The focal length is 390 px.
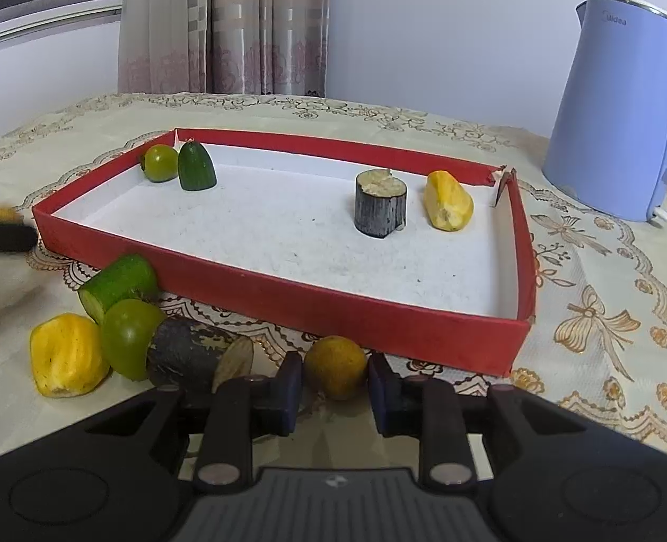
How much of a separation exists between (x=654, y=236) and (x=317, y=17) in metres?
1.23

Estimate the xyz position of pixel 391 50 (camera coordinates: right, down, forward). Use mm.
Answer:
(186, -712, 1126)

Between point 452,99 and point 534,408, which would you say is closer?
point 534,408

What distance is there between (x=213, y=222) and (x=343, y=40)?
3.967ft

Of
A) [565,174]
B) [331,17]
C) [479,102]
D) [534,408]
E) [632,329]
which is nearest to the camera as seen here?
[534,408]

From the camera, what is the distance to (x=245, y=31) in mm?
870

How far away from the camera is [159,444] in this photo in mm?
66

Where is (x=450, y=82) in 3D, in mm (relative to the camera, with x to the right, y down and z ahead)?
(357, -572, 1069)

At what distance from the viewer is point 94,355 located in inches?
5.99

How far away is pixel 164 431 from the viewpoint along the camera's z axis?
70 mm

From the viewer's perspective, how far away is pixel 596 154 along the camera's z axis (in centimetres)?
32.8

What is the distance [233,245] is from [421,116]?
0.43 m

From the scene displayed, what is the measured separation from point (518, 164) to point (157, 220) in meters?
0.39

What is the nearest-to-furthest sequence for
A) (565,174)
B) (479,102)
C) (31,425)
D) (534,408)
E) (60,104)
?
1. (534,408)
2. (31,425)
3. (565,174)
4. (60,104)
5. (479,102)

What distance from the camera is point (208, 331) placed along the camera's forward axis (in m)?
0.15

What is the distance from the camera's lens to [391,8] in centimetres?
104.9

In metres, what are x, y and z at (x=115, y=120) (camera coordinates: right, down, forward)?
(-0.345, -0.237, 0.524)

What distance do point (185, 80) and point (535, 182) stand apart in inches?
34.23

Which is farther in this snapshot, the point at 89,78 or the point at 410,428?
the point at 89,78

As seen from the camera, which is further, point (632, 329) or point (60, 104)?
point (60, 104)

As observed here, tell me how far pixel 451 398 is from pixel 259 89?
3.628 feet

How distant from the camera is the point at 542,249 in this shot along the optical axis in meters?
0.27

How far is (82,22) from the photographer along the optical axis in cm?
76.4
